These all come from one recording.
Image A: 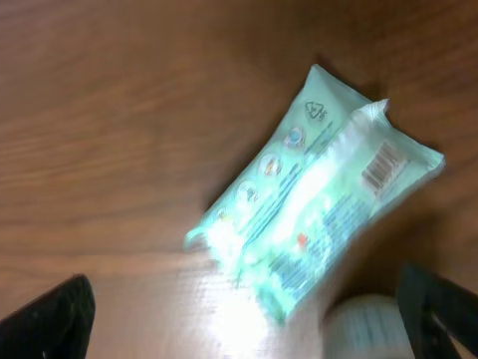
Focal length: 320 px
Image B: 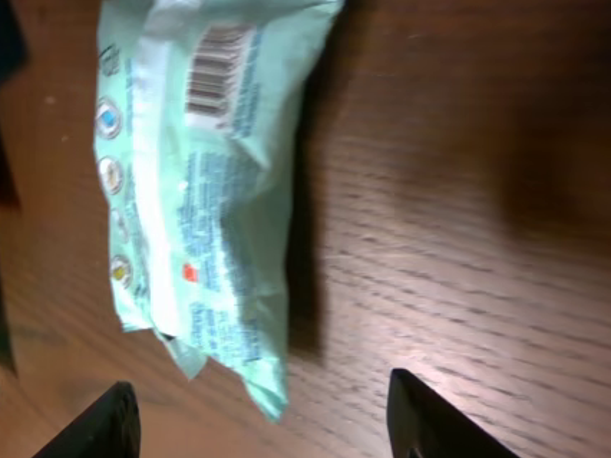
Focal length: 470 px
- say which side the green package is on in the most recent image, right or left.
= left
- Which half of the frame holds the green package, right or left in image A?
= right
